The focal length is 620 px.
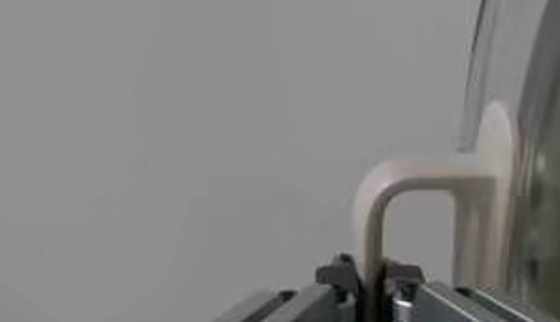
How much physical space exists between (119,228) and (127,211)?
0.02 m

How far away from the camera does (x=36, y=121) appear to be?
0.54 meters

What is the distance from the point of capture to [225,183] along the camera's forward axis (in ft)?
1.72

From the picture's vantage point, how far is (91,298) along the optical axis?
1.803ft

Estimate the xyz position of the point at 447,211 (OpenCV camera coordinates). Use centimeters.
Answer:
(14.1, 4.2, 51.2)

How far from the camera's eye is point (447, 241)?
20.23 inches

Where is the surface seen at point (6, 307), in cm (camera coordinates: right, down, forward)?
(-23.3, 12.5, 56.0)

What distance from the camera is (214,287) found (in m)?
0.54

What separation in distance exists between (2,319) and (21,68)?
21.6 cm

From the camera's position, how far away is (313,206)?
520 mm

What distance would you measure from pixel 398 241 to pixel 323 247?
0.209ft

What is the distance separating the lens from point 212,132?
20.45 inches

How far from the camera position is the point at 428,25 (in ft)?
1.60

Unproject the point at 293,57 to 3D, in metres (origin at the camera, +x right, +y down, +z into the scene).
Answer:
(0.012, -0.085, 0.504)

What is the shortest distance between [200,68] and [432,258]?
0.25m

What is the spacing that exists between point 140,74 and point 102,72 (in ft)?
0.10

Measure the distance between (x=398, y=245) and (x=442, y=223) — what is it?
0.04 metres

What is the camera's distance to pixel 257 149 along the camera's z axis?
0.52 metres
